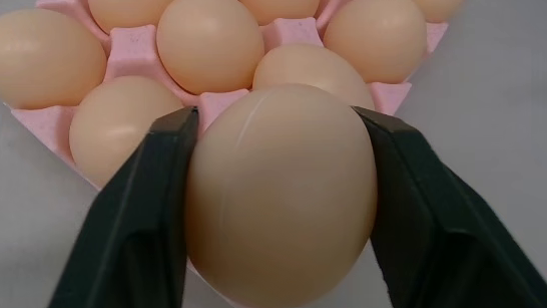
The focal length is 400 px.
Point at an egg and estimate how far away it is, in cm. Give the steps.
Location: (280, 194)
Edge pixels: (186, 198), (376, 198)
Size in pixels = 376 − 186 = 190 px
Actual size ≈ 3.8 cm
Depth = focal length × actual size ÷ size in pixels = 400 × 3.8 ÷ 190 = 8.0 cm
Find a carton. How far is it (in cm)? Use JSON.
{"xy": [134, 44], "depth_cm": 14.2}
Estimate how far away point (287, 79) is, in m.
0.13
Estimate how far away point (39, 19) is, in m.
0.14
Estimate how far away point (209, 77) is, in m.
0.14
